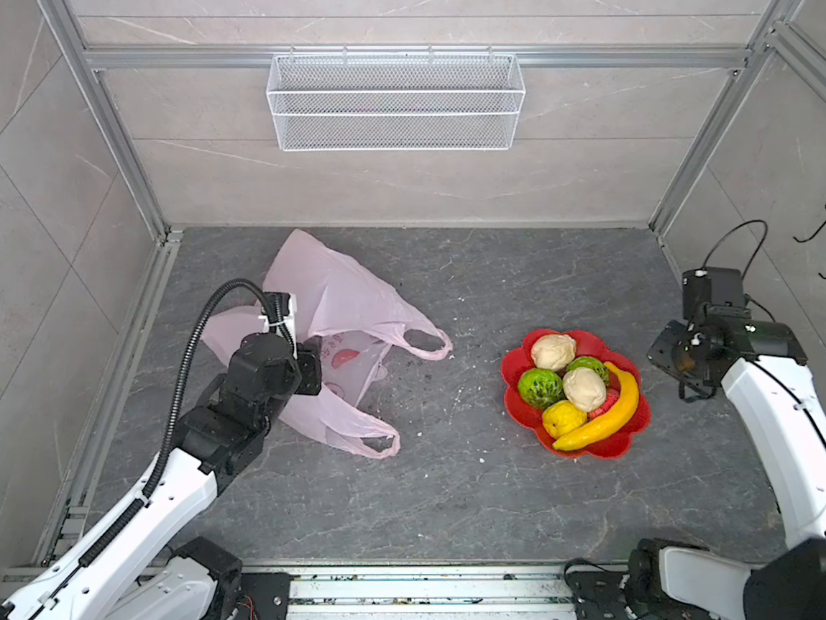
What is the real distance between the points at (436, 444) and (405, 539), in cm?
16.1
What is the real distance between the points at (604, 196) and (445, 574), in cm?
86.3
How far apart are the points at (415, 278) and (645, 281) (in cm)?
49.8
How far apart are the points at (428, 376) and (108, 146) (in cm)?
78.3
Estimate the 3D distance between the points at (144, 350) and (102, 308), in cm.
11.8
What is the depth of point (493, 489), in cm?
85.9
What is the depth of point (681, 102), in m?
1.024
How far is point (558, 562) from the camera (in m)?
0.786
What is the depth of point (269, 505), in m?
0.836
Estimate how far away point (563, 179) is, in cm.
116.8
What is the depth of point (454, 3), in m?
0.876
